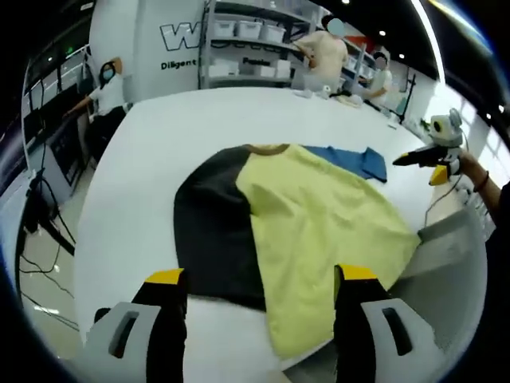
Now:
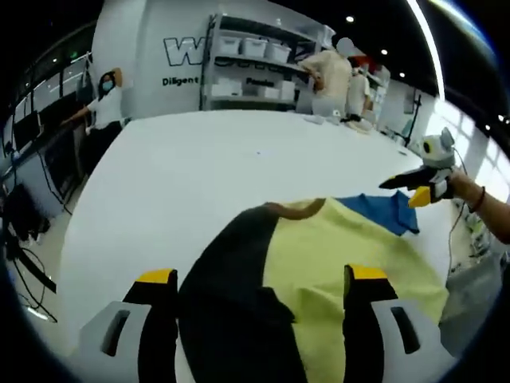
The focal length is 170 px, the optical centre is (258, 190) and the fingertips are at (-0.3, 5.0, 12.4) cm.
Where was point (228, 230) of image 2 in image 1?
[211, 160]
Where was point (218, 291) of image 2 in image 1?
[203, 190]
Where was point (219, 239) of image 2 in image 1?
[204, 165]
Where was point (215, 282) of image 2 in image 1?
[201, 186]
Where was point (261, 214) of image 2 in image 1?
[237, 150]
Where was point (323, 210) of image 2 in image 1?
[288, 151]
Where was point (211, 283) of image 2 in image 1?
[196, 187]
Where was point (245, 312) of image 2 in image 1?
[219, 203]
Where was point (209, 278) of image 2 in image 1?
[195, 185]
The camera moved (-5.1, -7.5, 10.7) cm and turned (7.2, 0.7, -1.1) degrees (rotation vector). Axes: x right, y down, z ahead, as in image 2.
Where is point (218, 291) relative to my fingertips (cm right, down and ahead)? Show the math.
In image 1: (203, 190)
Lens distortion: too large to triangulate
Depth by eye ≈ 15.2 cm
Right of the camera ≈ -4.2 cm
Down from the camera ≈ 10.6 cm
From the fingertips = (right, down, depth) - fingertips = (-4.2, 10.6, 15.2) - (-0.3, 5.0, 12.4) = (-3.9, 5.6, 2.8) cm
Between the fingers? no
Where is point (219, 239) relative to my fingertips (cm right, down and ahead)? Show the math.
In image 1: (204, 165)
Lens distortion: too large to triangulate
Depth by eye ≈ 20.0 cm
Right of the camera ≈ -4.8 cm
Down from the camera ≈ 6.0 cm
From the fingertips = (right, down, depth) - fingertips = (-4.8, 6.0, 20.0) - (-0.3, 5.0, 12.4) = (-4.5, 1.0, 7.6) cm
Between the fingers? no
